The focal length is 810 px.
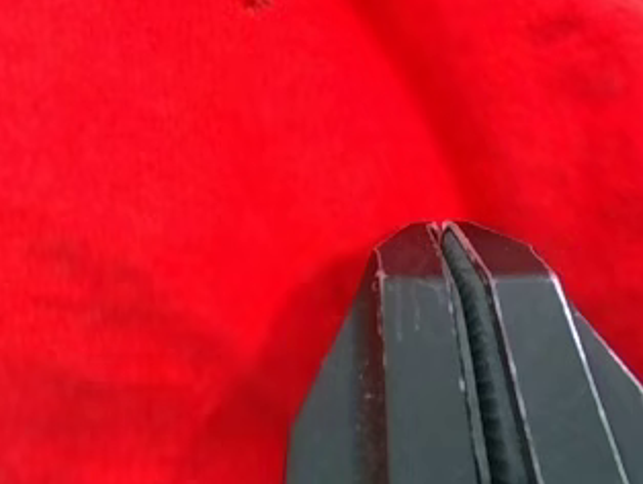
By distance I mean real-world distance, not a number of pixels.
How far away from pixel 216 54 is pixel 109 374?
0.046 m

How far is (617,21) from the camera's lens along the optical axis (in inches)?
3.96

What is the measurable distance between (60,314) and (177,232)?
0.016 metres

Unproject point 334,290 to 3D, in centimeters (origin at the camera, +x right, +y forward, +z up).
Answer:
(0.2, 9.3, -0.5)

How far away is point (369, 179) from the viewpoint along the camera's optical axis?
0.332ft

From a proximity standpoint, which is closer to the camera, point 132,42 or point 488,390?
point 488,390

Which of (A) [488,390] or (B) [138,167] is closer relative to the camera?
(A) [488,390]

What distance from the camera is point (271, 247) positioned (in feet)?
0.316

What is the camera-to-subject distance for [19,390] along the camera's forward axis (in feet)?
0.280

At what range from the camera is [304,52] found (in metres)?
0.109

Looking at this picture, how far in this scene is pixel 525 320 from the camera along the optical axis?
7.0 cm

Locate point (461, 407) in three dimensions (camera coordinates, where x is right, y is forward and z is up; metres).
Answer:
(0.011, 0.063, -0.013)

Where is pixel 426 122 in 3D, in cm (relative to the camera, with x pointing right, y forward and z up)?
(1.4, 10.4, 1.6)

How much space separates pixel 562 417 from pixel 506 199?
39mm

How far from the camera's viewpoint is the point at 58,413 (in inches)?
3.35

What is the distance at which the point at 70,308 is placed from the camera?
3.53 inches

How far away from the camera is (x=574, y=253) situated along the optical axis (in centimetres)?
9.2

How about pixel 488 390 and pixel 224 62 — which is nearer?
pixel 488 390

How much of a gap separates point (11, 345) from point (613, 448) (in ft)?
0.199

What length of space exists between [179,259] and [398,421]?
41 millimetres

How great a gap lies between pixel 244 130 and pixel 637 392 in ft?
0.193
